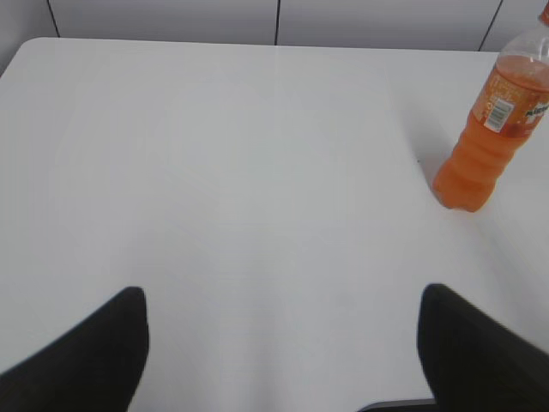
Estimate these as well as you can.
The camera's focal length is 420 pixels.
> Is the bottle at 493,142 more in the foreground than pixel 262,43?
Yes.
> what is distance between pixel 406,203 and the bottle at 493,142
10.0 centimeters.
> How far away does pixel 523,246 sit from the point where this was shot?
41.4 centimeters.
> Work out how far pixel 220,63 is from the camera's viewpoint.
59.5 centimeters.
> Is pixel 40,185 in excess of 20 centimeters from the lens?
Yes.
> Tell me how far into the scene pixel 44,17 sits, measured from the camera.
62.6 centimeters.
